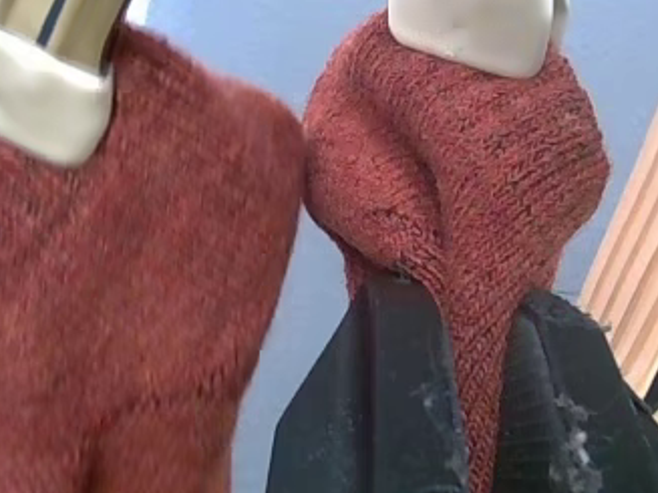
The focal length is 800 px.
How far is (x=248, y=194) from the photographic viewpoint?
0.091 meters

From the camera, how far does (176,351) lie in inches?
3.59

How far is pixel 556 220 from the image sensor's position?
0.087 m

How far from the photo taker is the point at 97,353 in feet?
0.285

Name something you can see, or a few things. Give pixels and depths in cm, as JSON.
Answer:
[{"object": "end red sock", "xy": [459, 184], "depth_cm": 8.5}]

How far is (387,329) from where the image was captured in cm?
7.5

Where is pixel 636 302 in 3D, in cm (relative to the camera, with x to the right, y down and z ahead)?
(14.4, 2.6, 35.9)

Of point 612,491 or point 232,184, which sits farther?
point 232,184

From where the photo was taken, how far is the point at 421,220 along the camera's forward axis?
8.6 cm

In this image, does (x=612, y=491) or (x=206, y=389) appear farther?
(x=206, y=389)

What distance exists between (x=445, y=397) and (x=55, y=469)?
0.044 m

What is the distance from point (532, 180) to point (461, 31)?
19mm

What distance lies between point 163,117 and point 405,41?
29 millimetres

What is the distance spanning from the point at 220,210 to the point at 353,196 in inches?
0.60

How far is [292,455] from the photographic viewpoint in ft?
0.221

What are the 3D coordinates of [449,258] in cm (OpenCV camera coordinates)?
(1.3, 0.1, 8.3)

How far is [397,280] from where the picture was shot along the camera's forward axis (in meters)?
0.082
